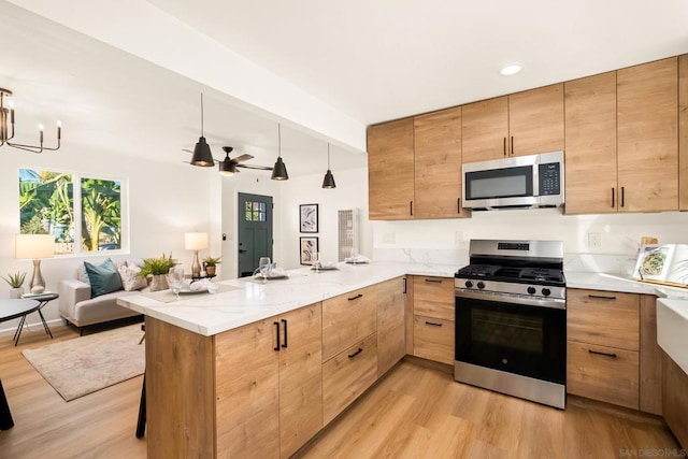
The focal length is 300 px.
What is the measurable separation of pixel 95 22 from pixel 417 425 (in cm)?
273

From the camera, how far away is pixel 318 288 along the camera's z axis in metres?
1.86

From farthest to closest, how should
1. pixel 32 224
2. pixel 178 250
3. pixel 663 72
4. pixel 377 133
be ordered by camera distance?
pixel 178 250
pixel 32 224
pixel 377 133
pixel 663 72

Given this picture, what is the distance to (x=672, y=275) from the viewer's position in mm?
1936

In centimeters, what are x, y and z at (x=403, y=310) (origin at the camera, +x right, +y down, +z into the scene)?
(53, 72, 269)

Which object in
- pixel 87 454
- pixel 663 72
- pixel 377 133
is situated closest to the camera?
pixel 87 454

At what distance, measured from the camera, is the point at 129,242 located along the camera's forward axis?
4637 mm

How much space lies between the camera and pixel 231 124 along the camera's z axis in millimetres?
3283

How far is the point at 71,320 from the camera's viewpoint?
12.3 ft

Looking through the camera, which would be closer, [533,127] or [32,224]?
[533,127]

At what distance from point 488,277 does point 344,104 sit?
1.89 meters

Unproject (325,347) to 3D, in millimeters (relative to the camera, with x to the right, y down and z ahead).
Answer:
(-111, 697, 1771)

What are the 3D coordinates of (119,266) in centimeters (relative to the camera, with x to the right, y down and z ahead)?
(-317, 52, 425)

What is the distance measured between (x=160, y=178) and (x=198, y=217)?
89 centimetres

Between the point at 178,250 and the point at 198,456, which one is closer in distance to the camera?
the point at 198,456

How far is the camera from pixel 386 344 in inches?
95.3

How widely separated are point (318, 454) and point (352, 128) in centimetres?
267

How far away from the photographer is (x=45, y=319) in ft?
12.8

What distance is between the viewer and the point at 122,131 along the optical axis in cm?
354

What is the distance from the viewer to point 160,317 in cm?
136

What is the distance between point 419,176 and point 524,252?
1.13 meters

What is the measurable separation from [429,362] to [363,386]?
2.86 feet

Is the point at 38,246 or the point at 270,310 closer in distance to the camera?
the point at 270,310
